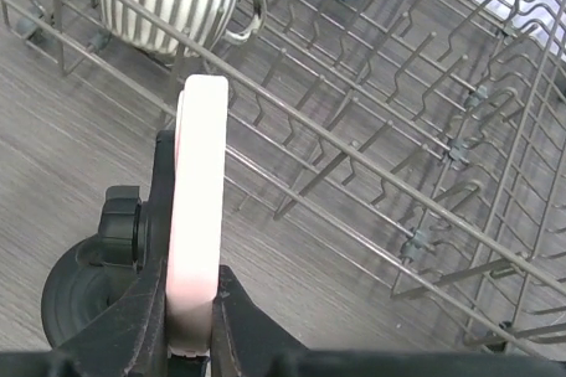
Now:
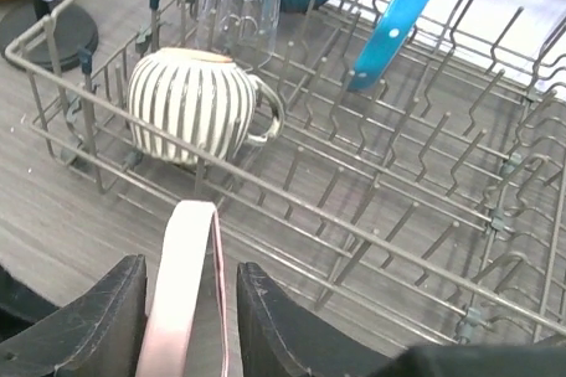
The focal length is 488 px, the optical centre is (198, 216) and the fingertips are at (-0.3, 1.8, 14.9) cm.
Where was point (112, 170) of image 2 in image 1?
[78, 49]
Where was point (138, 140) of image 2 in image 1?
[108, 20]
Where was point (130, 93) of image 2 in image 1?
out of view
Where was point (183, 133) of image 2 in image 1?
[160, 15]
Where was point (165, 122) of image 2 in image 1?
[142, 0]
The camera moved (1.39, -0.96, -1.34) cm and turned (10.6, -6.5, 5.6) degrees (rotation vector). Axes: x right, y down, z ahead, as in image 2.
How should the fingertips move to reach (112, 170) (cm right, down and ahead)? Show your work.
Same point in image 1: (78, 49)
Lens distortion: small
With the camera's turn undone = (78, 49) rotated by (-10.6, 6.5, -5.6) degrees = (129, 156)
Shift in x = 129 - 112 = 17 px
Pixels from centre = 129 - 198 = -69 px
Depth = (focal length · move right - pixels from centre · move ahead) / shift = (488 · 1.39 - (-69) · (-1.34)) / 17 = (678.32 - 92.46) / 17 = 585.86 / 17 = 34.5 cm
Right of the camera = (x - centre x) · depth / focal length = (112 - 198) · 34.5 / 488 = -6.1 cm
Down from the camera = (y - centre y) · depth / focal length = (170 - 216) · 34.5 / 488 = -3.3 cm
Offset = (right, down, depth) - fingertips = (-6.1, -3.3, 34.5) - (-0.3, 1.8, 14.9) = (-5.8, -5.1, 19.6) cm
Between the fingers? no
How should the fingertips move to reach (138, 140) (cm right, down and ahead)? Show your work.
Same point in image 1: (108, 20)
Lens distortion: small
With the camera's turn undone = (108, 20) rotated by (-10.6, 6.5, -5.6) degrees = (154, 127)
Shift in x = 154 - 138 = 16 px
Pixels from centre = 154 - 198 = -44 px
Depth = (focal length · move right - pixels from centre · move ahead) / shift = (488 · 1.39 - (-44) · (-1.34)) / 16 = (678.32 - 58.96) / 16 = 619.36 / 16 = 38.7 cm
Right of the camera = (x - centre x) · depth / focal length = (138 - 198) · 38.7 / 488 = -4.8 cm
Down from the camera = (y - centre y) · depth / focal length = (140 - 216) · 38.7 / 488 = -6.0 cm
Offset = (right, down, depth) - fingertips = (-4.8, -6.0, 38.7) - (-0.3, 1.8, 14.9) = (-4.5, -7.8, 23.8) cm
Between the fingers? no
